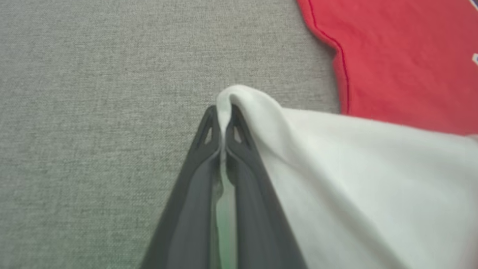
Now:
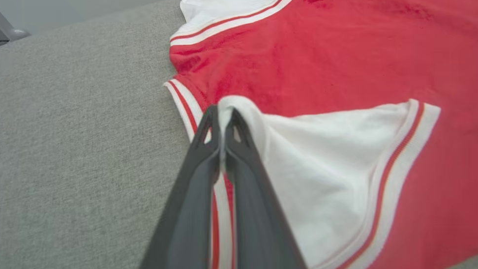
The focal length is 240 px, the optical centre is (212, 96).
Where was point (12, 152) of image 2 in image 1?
out of view
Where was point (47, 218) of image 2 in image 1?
[53, 56]
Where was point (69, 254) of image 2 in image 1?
[67, 91]
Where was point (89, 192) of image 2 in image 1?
[104, 43]
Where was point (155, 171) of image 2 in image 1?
[180, 39]
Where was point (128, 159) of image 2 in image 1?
[153, 23]
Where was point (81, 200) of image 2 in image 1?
[93, 48]
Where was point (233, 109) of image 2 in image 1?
on the gripper
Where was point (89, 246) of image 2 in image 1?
[91, 88]
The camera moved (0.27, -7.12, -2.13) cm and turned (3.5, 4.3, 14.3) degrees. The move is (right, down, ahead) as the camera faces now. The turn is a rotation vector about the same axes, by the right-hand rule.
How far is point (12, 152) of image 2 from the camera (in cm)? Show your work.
Match in image 1: out of view, so can't triangulate
Depth by eye ~ 18.9 cm
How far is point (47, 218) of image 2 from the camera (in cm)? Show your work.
Match in image 1: (53, 56)
Lens distortion: too large to triangulate
Depth by eye ~ 15.6 cm
